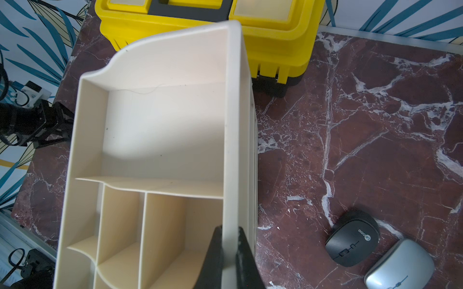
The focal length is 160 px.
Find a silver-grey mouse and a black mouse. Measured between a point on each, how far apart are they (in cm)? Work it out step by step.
Silver-grey mouse: at (400, 265), depth ≈ 27.4 cm
Black mouse: at (353, 241), depth ≈ 28.5 cm
Difference in the image plane ≈ 7.8 cm
Depth difference = 28.5 - 27.4 = 1.1 cm
Straight-line distance = √(difference in the image plane² + depth difference²) = √(7.8² + 1.1²) = 7.9 cm
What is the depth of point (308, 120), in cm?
34.7
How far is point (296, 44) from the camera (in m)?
0.197
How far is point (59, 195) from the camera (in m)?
0.468
